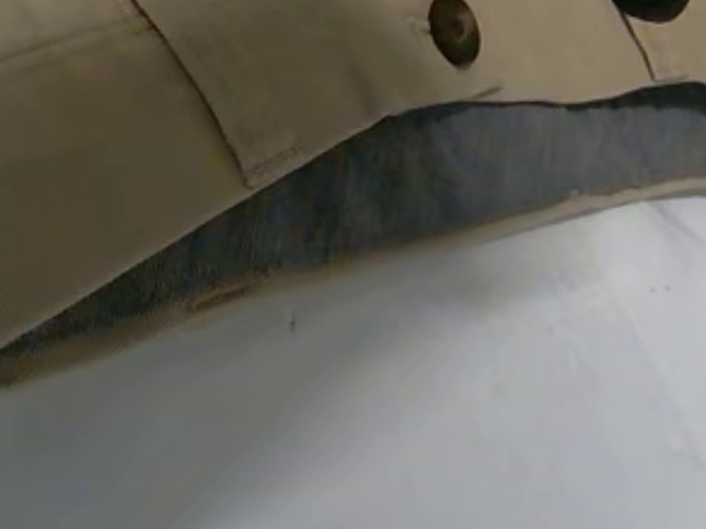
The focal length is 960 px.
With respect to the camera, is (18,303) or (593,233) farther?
(593,233)

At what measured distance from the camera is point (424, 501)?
0.18 m

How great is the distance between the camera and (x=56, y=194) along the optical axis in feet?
0.50

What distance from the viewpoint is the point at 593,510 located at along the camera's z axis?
208 millimetres

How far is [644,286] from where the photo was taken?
257 millimetres

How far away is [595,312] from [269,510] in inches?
4.33

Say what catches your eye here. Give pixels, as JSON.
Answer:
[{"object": "button", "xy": [455, 25]}]

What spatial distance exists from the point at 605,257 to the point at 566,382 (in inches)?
1.84

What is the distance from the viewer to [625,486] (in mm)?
217

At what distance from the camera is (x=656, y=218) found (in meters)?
0.28

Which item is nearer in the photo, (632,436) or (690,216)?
(632,436)

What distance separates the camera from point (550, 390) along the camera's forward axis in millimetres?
217

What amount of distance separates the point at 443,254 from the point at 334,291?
3.4 centimetres

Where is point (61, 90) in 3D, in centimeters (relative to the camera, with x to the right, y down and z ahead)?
(-4.8, -2.9, 16.0)

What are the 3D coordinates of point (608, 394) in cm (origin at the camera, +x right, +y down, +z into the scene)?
(6.1, 3.1, 22.8)

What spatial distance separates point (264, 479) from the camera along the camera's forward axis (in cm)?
16.7

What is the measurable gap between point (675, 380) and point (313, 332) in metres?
0.11

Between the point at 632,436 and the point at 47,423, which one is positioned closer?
the point at 47,423
